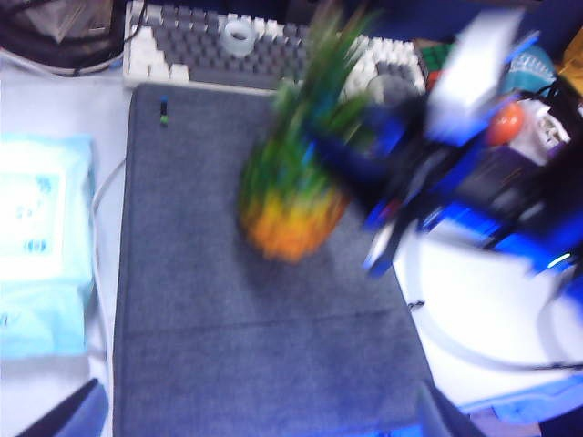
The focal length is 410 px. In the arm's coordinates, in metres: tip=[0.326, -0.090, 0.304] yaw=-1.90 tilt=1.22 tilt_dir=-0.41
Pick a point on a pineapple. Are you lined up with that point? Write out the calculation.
Pineapple: at (292, 202)
Going straight down, the gripper lands: below the image
Offset right in the image ≈ 0.038 m
Offset up in the image ≈ 0.207 m
Image right, in the arm's axes = (cos(yaw), sin(yaw)) = (cos(-1.90), sin(-1.90)) = (-0.323, -0.946)
Image up, in the arm's axes = (-sin(yaw), cos(yaw)) = (0.946, -0.323)
Move = offset right × image right + offset up × image up = 0.038 × (-0.323, -0.946) + 0.207 × (0.946, -0.323) = (0.184, -0.103) m
Goal = tip + move = (0.326, -0.090) + (0.184, -0.103) = (0.510, -0.193) m
Distance to move = √(0.184² + (-0.103)²) = 0.211 m
Lined up (within 0.02 m)? 0.211 ≥ 0.02, so no
